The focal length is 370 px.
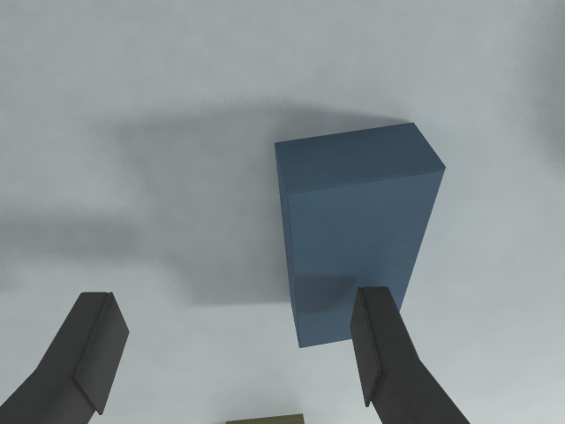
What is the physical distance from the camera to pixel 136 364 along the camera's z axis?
169 mm

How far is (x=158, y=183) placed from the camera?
3.84 inches

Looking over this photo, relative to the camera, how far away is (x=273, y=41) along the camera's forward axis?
7.6 centimetres

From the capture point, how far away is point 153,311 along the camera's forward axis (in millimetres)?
140

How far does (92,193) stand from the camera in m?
0.097

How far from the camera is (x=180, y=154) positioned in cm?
9.2

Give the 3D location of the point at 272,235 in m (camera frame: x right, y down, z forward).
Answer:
(-0.003, 0.008, 0.119)

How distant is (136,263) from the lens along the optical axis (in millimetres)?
119

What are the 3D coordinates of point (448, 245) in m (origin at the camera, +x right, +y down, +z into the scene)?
(0.062, 0.012, 0.138)

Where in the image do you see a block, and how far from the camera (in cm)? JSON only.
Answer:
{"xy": [352, 220], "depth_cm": 9.0}

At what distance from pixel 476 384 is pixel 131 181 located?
0.288 meters

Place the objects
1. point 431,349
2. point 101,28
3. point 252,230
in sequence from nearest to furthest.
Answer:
point 101,28
point 252,230
point 431,349

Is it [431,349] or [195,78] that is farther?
[431,349]

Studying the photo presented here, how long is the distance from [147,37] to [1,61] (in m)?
0.028

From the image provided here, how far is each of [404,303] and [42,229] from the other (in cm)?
14.1

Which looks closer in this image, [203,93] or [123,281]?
[203,93]

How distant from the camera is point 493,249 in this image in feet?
0.476

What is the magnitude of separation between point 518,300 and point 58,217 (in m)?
0.198
